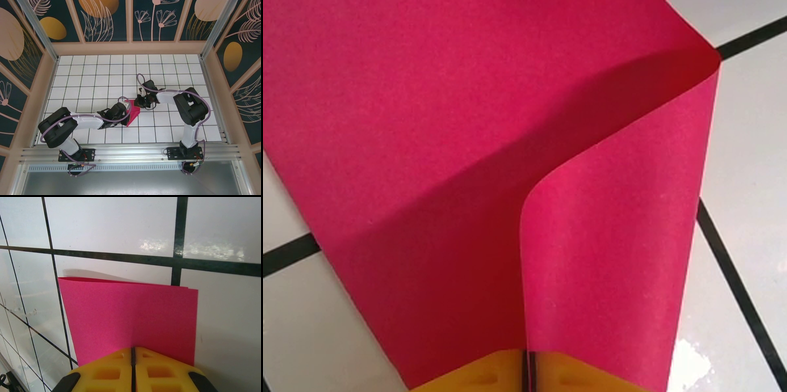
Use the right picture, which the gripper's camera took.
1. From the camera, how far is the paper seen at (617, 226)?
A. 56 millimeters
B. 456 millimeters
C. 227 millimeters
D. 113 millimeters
D
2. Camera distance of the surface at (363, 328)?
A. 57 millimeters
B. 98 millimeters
B
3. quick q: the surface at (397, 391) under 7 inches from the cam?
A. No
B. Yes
B
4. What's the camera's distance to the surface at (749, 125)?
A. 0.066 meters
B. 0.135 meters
B
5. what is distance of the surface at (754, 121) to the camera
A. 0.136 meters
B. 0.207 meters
A
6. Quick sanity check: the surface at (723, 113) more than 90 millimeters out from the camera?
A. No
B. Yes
B
